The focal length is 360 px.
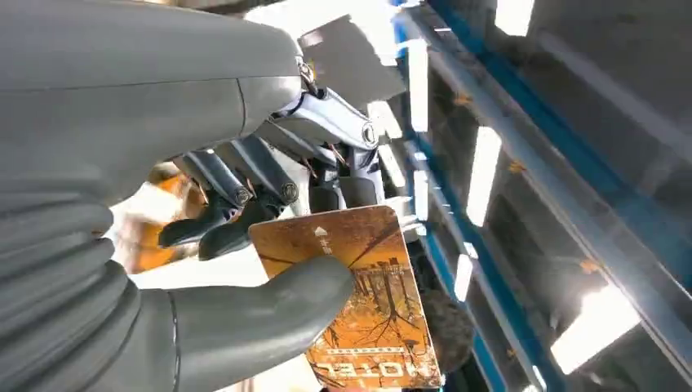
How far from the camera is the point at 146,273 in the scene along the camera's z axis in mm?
477

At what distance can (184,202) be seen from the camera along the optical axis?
2.012 feet

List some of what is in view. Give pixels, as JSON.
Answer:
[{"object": "hotel key card", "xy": [365, 305]}]
